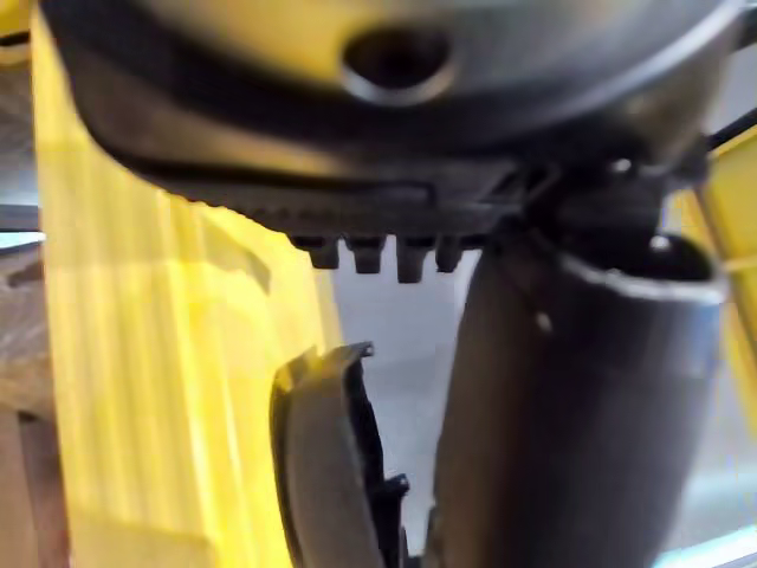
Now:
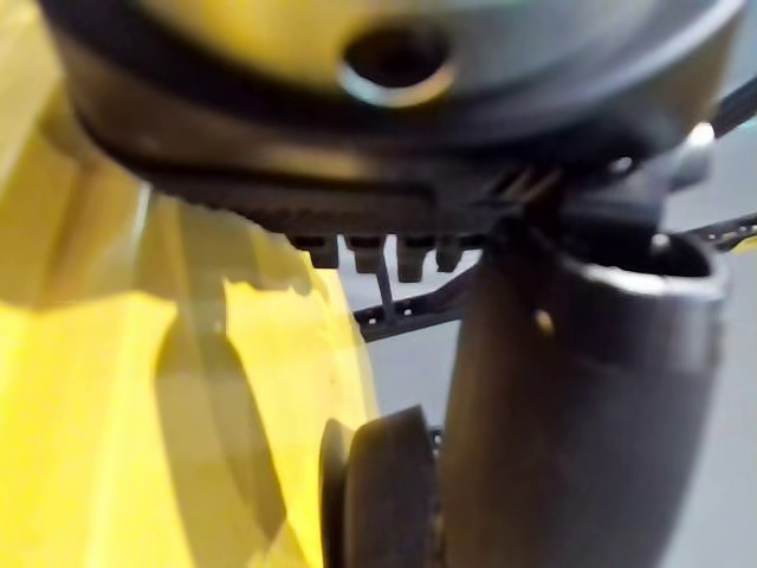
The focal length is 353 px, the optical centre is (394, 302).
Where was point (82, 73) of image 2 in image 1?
on the gripper
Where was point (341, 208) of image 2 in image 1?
on the gripper
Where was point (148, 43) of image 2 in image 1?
on the gripper
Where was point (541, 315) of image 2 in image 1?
on the gripper
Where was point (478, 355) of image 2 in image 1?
on the gripper
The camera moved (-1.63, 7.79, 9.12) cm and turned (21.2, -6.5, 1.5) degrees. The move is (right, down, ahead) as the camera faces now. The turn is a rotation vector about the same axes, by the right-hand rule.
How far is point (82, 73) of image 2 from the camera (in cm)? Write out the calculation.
In image 1: it moves with the camera, so can't triangulate
Depth ≈ 4.3 cm
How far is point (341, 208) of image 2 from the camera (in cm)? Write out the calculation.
In image 1: it moves with the camera, so can't triangulate
Depth ≈ 6.3 cm
